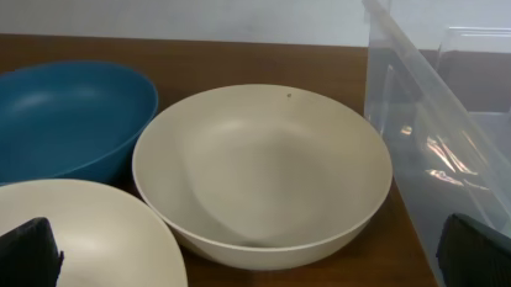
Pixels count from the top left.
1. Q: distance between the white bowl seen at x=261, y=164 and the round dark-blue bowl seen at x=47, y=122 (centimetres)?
23.8 centimetres
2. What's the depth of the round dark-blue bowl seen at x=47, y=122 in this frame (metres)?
0.430 metres
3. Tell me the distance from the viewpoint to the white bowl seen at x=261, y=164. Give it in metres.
0.377 metres
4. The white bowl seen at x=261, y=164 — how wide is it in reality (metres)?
0.188 metres
